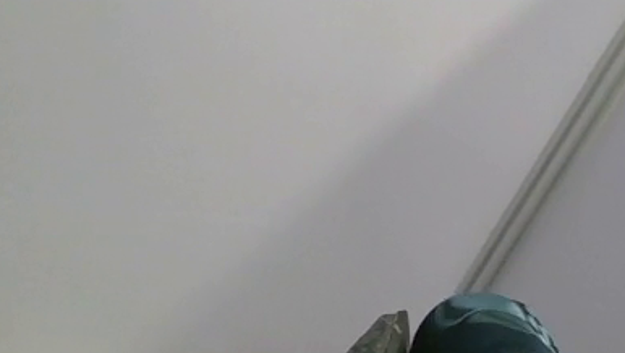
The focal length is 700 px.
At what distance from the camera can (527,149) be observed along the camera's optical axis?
82.7cm

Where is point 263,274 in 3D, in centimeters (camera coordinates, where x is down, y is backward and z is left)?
(10.1, -73.1, 4.9)

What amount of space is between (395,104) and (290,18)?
148 mm

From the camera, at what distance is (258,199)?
68.3 cm

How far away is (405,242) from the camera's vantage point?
805mm

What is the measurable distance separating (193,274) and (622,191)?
0.49 metres

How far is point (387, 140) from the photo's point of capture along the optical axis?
0.72 meters

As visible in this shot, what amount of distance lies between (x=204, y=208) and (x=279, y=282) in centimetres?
13.3

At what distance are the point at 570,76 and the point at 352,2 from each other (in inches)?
12.68

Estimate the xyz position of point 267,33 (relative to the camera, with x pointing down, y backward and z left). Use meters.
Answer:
(-0.117, -0.607, 0.034)

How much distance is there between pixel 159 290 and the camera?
683 millimetres

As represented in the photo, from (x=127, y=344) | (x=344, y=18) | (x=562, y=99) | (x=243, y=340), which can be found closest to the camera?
(x=344, y=18)

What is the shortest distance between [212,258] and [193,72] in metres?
0.19

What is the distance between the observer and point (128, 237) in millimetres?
640

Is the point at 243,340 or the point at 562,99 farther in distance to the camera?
the point at 562,99

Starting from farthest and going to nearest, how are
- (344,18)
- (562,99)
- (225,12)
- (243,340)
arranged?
(562,99) > (243,340) > (344,18) > (225,12)

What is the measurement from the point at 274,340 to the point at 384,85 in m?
0.31

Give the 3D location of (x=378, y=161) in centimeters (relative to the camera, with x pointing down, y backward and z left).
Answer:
(-1.6, -72.7, -6.9)

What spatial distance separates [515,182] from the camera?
2.775 ft

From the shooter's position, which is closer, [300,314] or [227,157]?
[227,157]

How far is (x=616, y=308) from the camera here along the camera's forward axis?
29.43 inches

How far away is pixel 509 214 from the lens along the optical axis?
86.6 cm

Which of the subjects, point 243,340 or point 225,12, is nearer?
point 225,12
